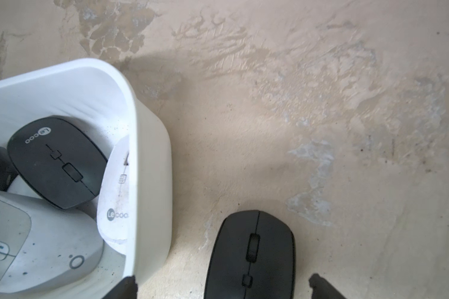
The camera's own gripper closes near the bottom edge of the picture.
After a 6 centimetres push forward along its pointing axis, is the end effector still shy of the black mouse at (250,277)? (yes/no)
No

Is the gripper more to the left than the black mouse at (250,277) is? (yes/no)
Yes

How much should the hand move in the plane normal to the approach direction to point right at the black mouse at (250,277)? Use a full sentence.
The sideways and vertical offset from the gripper's axis to the black mouse at (250,277) is 1.7 centimetres right and 2.6 centimetres down.

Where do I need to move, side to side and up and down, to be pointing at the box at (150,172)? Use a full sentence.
To point right at the box at (150,172), I need to shift 5.0 centimetres left and 3.0 centimetres up.

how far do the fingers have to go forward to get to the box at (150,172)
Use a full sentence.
Along the tool axis, the box at (150,172) sits beyond the tool tip by 5.8 centimetres.

